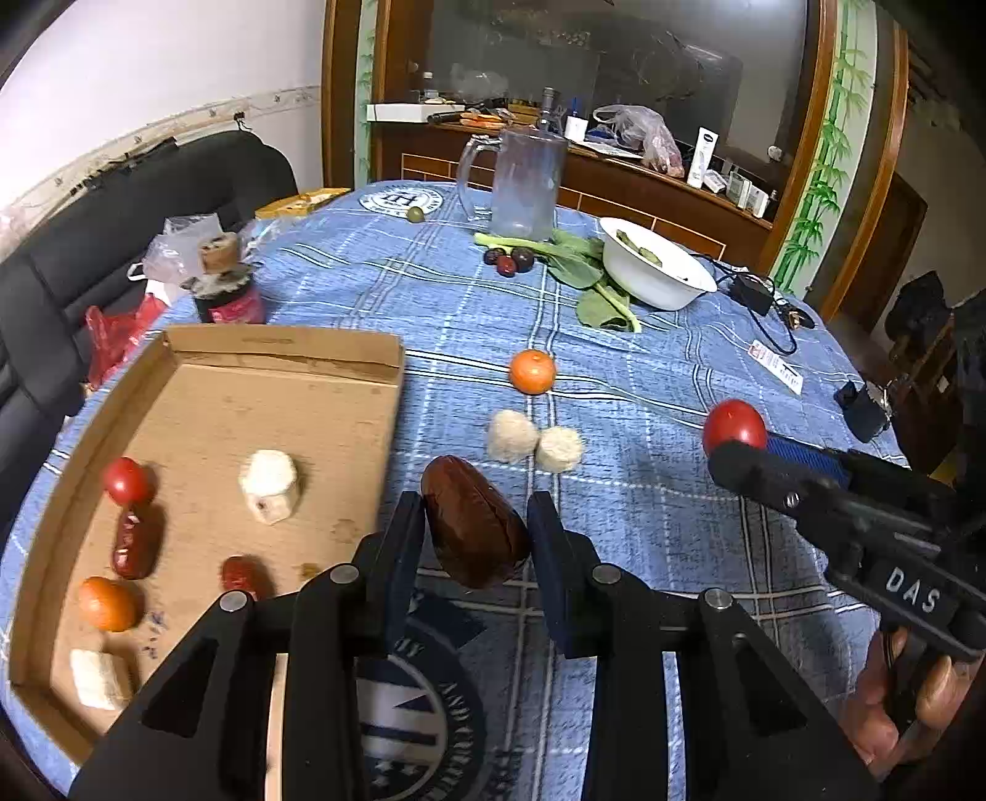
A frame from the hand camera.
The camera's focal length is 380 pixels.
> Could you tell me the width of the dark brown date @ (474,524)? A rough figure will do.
26 millimetres
